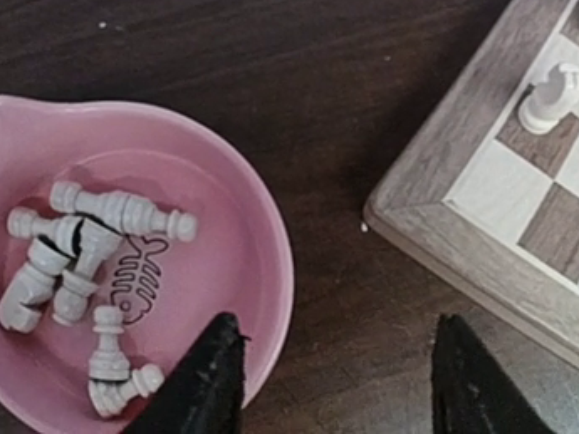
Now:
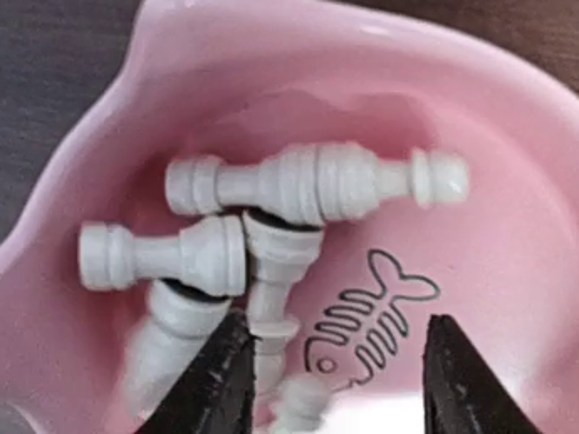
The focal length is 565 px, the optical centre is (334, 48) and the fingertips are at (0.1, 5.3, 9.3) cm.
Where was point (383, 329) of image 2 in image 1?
[147, 274]
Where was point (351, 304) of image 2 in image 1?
[126, 265]
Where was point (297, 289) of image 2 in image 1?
[100, 266]
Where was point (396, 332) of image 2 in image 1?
[154, 274]
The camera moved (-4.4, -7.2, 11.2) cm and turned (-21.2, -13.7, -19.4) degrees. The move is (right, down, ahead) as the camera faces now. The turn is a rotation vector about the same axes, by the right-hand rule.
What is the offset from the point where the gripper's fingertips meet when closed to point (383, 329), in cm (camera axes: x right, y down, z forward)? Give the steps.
Same point in image 1: (147, 274)
Lens distortion: large, but it mostly cancels out here
Without the rotation = (147, 274) rotated by (21.2, 13.7, 19.4) degrees = (270, 7)
Shift in y = 7 - 329 = -322 px
Pixels from centre = 7 - 48 = -41 px
Depth = (focal length * move down - pixels from centre * move ahead) / shift = (565 * (-7.2) - (-41) * 11.2) / (-322) = (-4068 - (-459.2)) / (-322) = -3608.8 / (-322) = 11.2 cm
Right of the camera ~ 1.1 cm
Down from the camera ~ 6.1 cm
From the fingertips = (right, down, depth) - fingertips = (1.1, 6.1, 11.2) - (0.1, 5.3, 9.3) = (1.0, 0.8, 1.9) cm
Would closing now pinch that exact spot? maybe
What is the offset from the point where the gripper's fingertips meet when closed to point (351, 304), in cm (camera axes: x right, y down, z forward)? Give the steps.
Same point in image 1: (126, 265)
Lens distortion: large, but it mostly cancels out here
Without the rotation = (126, 265) rotated by (21.2, 13.7, 19.4) degrees = (255, -7)
Shift in y = -7 - 304 = -311 px
Pixels from centre = -7 - 48 = -55 px
Depth = (focal length * move down - pixels from centre * move ahead) / shift = (565 * (-7.2) - (-55) * 11.2) / (-311) = (-4068 - (-616)) / (-311) = -3452 / (-311) = 11.1 cm
Right of the camera ~ 0.4 cm
Down from the camera ~ 5.4 cm
From the fingertips = (right, down, depth) - fingertips = (0.4, 5.4, 11.1) - (0.1, 5.3, 9.3) = (0.3, 0.1, 1.8) cm
Would closing now pinch that exact spot? no
